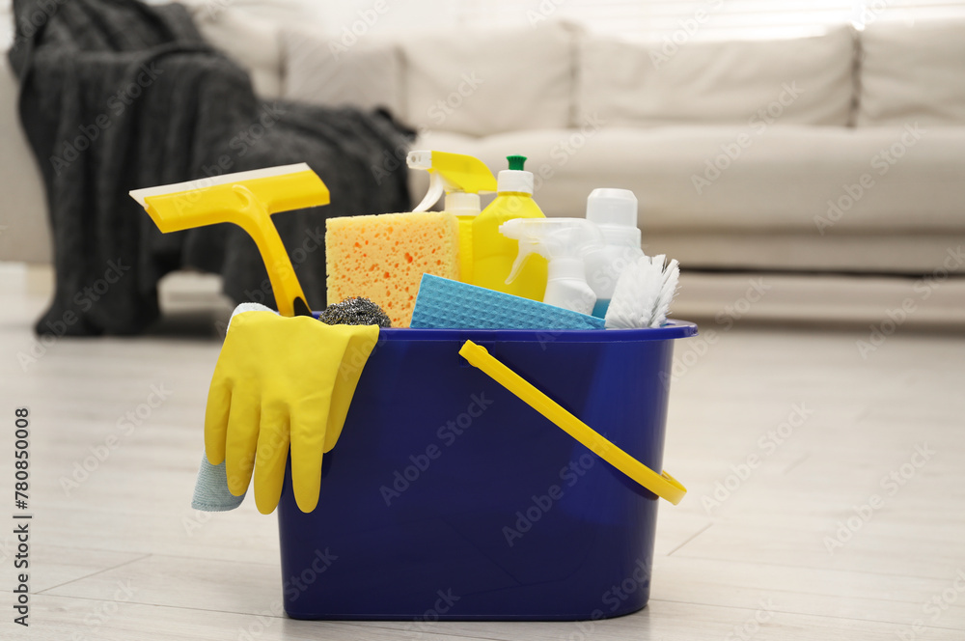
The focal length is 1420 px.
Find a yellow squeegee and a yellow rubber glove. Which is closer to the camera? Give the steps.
Yellow squeegee: pixel (246, 214), depth ≈ 125.4 cm
Yellow rubber glove: pixel (282, 402), depth ≈ 111.6 cm
Depths: 111.6 < 125.4
Closer to the camera: yellow rubber glove
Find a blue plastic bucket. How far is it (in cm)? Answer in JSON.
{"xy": [483, 484], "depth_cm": 115.8}
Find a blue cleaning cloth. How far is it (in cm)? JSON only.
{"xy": [488, 309], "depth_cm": 116.0}
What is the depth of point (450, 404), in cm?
114.6
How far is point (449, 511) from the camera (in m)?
1.164
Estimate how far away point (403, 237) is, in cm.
126.8
